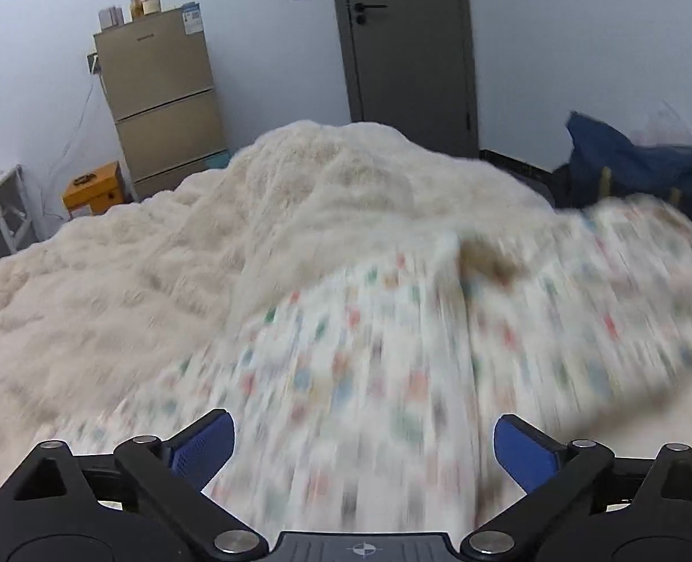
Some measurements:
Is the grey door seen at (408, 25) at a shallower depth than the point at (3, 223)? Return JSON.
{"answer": false}
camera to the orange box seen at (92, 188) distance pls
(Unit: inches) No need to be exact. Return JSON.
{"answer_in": 56}
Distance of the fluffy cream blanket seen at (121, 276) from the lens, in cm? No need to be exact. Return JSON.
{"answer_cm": 69}
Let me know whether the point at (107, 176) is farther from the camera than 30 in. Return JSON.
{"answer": true}
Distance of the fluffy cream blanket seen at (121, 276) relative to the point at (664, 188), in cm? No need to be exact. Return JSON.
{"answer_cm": 150}
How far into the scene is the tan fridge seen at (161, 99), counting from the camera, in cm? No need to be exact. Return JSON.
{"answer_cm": 134}
